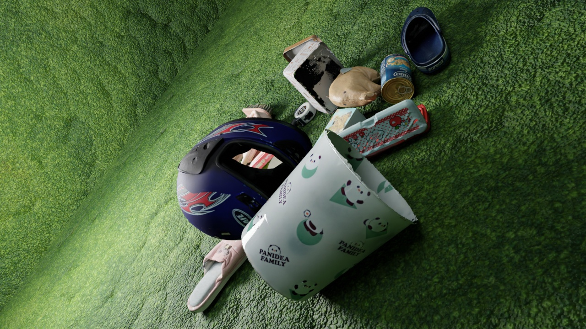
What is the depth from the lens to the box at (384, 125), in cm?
92.1
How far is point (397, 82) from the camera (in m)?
0.98
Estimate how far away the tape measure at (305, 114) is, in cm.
127.5
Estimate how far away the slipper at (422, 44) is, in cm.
105.1
